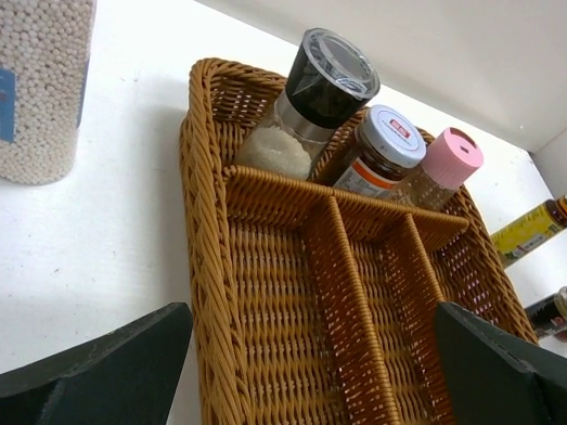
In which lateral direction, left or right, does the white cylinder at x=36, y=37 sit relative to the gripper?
For the white cylinder at x=36, y=37, it's left.
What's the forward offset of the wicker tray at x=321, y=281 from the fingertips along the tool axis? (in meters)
0.12 meters or so.
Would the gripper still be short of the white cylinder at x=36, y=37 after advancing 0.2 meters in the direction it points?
No.
